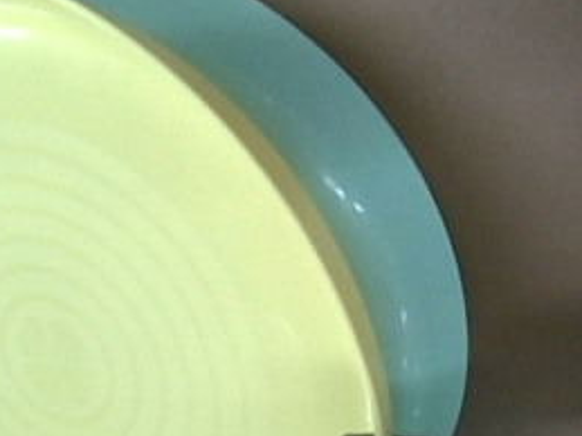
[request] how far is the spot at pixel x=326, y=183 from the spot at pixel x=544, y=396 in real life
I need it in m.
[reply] ~0.074 m
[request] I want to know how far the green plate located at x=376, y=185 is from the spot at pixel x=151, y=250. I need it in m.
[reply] ~0.053 m
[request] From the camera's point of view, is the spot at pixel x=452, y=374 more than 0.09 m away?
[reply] Yes
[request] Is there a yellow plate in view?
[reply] Yes
